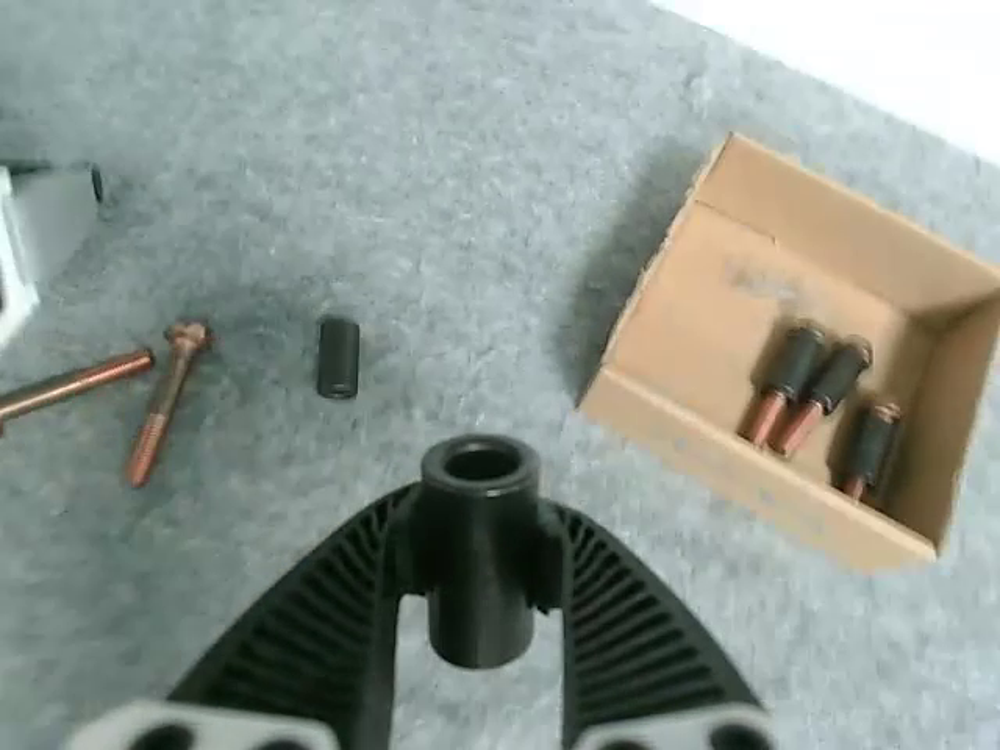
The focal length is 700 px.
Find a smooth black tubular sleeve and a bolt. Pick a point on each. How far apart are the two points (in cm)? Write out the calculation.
Smooth black tubular sleeve: pixel (338, 332), depth ≈ 32.2 cm
Bolt: pixel (189, 336), depth ≈ 31.5 cm
Difference across the image ≈ 6.4 cm
Depth difference = 32.2 − 31.5 = 0.7 cm
Distance = √(difference across the image² + depth difference²) = √(6.4² + 0.7²) = 6.4 cm
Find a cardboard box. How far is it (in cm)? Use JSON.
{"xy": [769, 246], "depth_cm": 38.9}
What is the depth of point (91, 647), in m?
0.267
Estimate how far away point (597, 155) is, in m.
0.400
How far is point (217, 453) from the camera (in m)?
0.303
